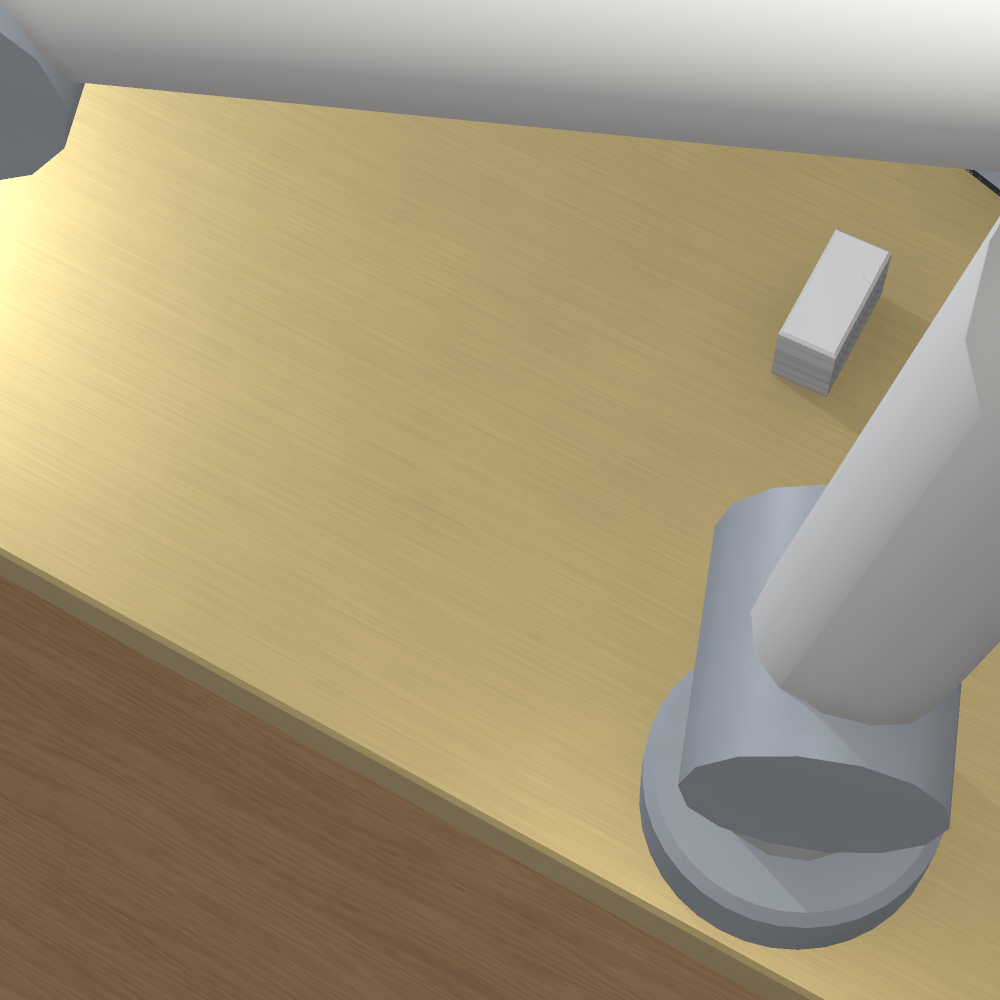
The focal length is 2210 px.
Please compute the straight-line distance between the block at x=830, y=313 and the surface at x=290, y=317. Give it in metres. Round it. Number only.
Answer: 0.21
whats closer to the camera the surface at x=538, y=41 or the surface at x=698, y=835
Answer: surface at x=538, y=41
Tell me the depth offset from the surface at x=290, y=317 to the surface at x=407, y=962. Give it in metres. Round it. Number only.
Answer: 0.63
Is the block at x=830, y=313 out past 1.8 m from the camera? Write 1 for yes and 0 for no.
Answer: 0
Depth estimate for the surface at x=833, y=849, please. Give it in metres. Round it. Number only.
Answer: 0.68
how far is the surface at x=538, y=41 from the surface at x=733, y=513 in real life
Give it in metres. Round it. Number only.
Answer: 0.26
